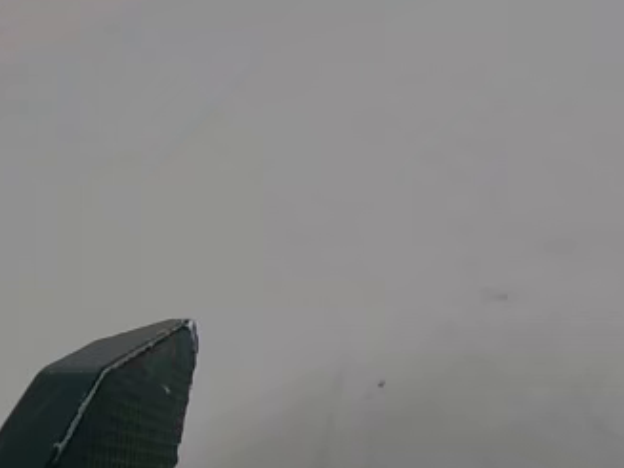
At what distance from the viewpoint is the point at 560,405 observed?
17.1 centimetres

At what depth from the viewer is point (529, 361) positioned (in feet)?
0.60

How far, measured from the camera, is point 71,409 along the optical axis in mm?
72

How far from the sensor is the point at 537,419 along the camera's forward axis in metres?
0.17

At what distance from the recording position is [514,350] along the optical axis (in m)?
0.19

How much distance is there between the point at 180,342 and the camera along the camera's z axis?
10.2 cm

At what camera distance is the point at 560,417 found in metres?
0.17

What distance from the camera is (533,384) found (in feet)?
0.58
